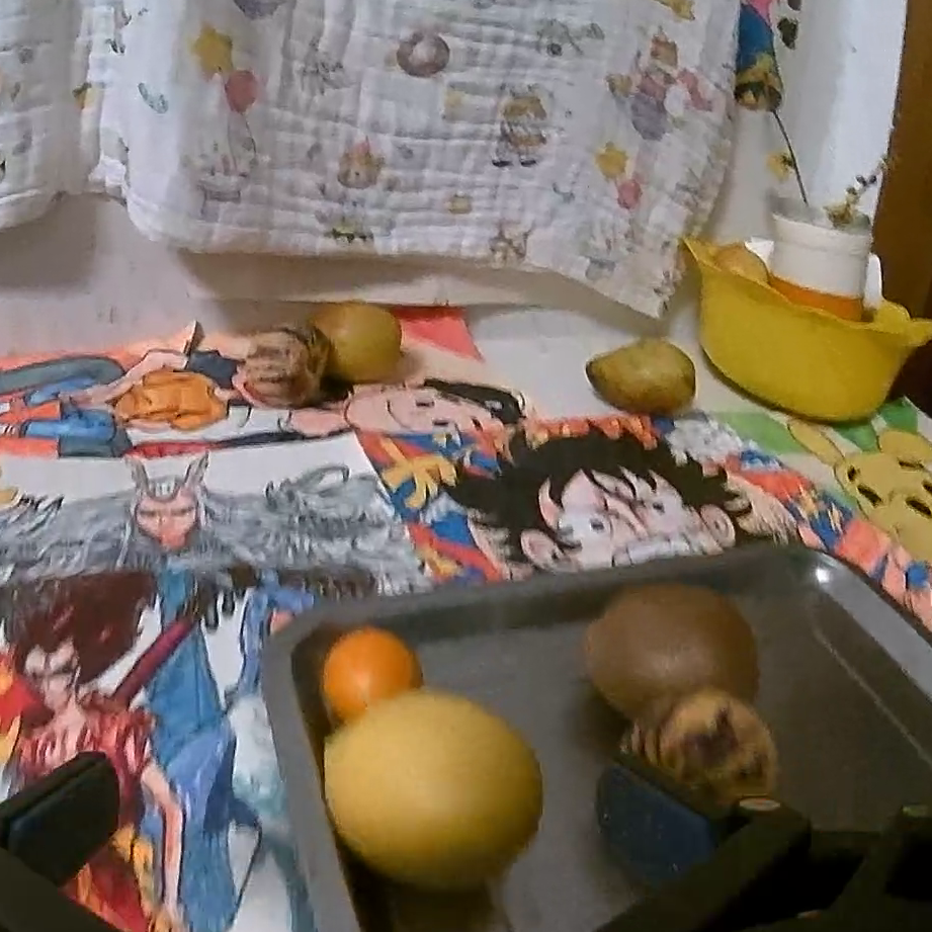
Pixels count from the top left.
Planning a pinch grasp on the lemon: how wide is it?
The lemon is roughly 5.8cm across.
